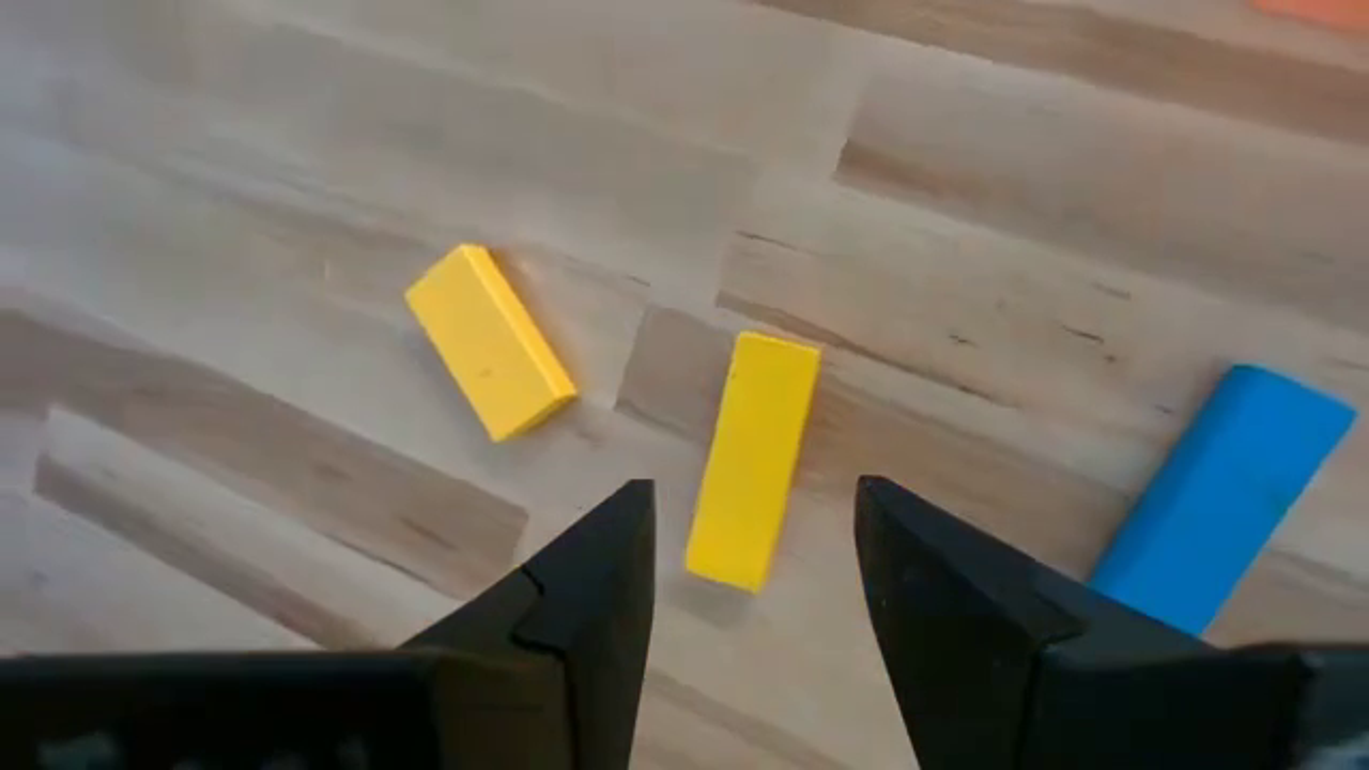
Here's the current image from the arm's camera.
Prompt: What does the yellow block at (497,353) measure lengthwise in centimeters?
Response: 6.1 cm

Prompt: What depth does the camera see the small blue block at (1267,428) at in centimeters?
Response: 17.2 cm

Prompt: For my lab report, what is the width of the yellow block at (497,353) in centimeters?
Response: 3.2 cm

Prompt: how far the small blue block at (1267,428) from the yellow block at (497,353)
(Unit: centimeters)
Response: 21.5 cm

